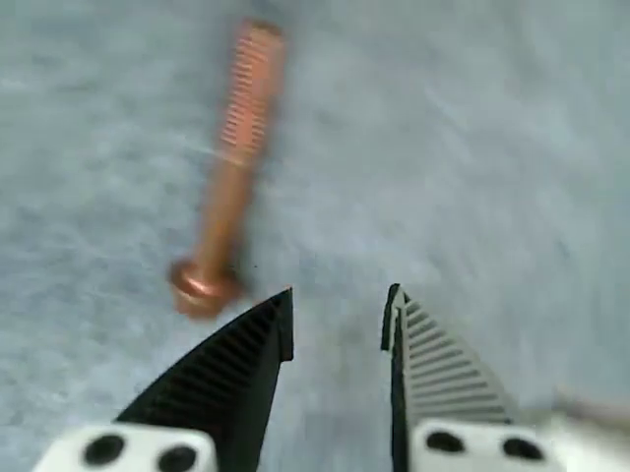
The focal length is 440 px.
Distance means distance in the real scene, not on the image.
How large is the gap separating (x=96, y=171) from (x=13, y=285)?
4.5cm

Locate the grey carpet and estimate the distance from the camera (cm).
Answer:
(493, 148), 11.5 cm

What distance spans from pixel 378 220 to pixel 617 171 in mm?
67

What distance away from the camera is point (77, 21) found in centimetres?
9.2

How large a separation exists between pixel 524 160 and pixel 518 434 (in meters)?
0.072

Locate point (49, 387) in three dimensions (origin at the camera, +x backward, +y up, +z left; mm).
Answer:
(-144, -49, 86)

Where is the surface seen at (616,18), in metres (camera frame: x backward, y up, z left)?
(-0.102, 0.051, -0.070)

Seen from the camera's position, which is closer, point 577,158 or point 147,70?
point 147,70

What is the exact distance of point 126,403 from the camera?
0.494ft

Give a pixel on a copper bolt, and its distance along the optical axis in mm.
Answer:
(230, 167), 111 mm

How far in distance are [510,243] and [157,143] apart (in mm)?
101

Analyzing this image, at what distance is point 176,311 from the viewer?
132mm

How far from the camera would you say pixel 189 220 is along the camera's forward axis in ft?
0.385

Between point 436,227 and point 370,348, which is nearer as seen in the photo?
point 436,227

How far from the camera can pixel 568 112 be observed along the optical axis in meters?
0.112

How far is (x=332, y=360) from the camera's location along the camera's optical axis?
0.485ft

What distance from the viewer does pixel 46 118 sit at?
101 millimetres

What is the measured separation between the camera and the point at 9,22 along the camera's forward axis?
0.090 metres

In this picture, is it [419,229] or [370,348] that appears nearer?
[419,229]
